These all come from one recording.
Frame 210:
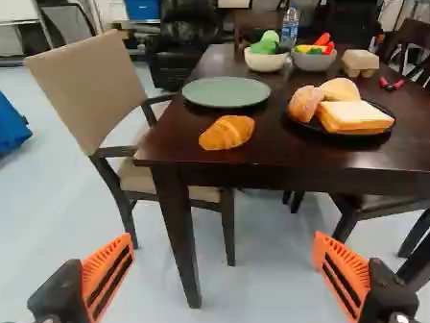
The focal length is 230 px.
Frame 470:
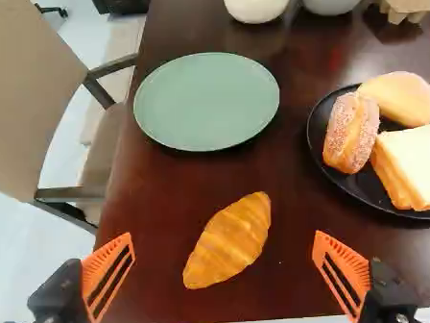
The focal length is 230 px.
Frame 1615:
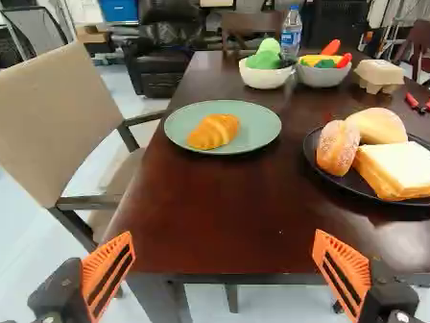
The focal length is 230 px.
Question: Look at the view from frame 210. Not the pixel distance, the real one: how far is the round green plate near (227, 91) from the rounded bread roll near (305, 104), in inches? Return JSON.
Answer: {"estimate_in": 10.6}

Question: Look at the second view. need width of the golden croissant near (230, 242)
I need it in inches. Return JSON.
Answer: {"estimate_in": 2.6}

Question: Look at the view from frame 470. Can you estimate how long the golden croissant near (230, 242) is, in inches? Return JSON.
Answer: {"estimate_in": 4.6}

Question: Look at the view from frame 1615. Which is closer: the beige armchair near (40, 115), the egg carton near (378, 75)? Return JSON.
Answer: {"estimate": "beige armchair"}

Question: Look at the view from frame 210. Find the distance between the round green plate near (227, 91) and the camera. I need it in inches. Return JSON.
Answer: {"estimate_in": 27.2}

